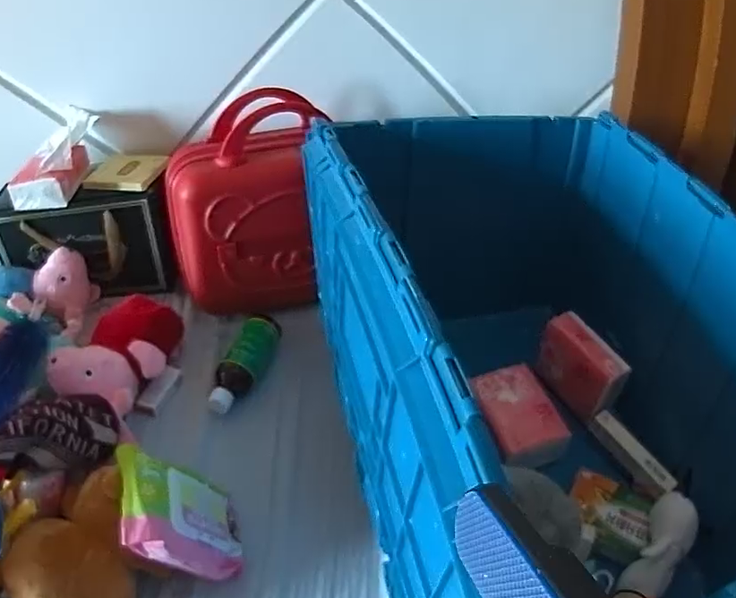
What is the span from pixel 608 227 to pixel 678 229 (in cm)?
13.0

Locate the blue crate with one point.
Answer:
(375, 342)

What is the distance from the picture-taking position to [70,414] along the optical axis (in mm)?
464

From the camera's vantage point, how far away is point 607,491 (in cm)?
55.1

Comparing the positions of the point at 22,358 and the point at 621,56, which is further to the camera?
the point at 621,56

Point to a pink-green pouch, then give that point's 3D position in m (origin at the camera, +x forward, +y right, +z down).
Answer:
(178,512), at (0.420, -0.153, 0.181)

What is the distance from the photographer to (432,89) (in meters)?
0.80

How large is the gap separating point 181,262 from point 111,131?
0.25 metres

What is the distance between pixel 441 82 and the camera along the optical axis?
79.3 cm

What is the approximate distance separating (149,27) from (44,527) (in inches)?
26.11

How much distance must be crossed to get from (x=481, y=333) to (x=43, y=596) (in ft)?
2.05

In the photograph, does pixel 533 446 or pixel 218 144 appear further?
pixel 218 144

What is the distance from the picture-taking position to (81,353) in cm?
57.3

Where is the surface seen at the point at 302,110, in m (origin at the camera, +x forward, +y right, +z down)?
(0.660, -0.074, -0.235)

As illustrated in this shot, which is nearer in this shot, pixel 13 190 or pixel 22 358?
pixel 22 358

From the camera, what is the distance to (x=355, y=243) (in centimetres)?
42.6

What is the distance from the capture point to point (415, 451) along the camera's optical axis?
289mm

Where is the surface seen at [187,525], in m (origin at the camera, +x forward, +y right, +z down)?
(0.422, -0.146, 0.193)

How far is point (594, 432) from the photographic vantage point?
2.026 ft
